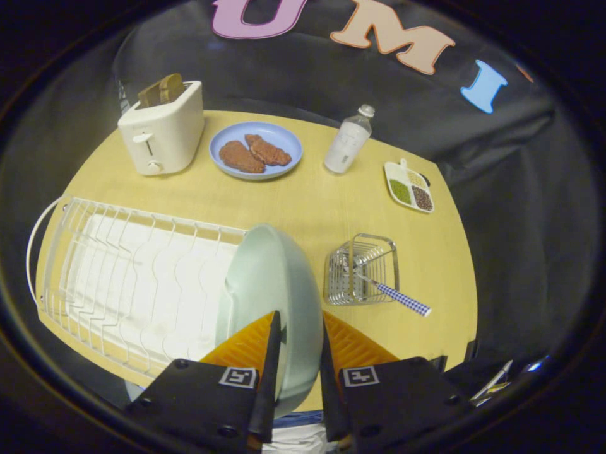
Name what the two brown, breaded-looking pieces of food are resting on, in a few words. a blue plate
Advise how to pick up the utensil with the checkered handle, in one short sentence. Grip it by the checkered handle and lift it gently so the wire basket doesn't tip.
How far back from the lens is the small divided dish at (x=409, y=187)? 49.1 centimeters
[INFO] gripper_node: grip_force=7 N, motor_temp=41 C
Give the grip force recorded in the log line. 7 N
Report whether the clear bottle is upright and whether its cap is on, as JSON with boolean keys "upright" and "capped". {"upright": true, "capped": true}
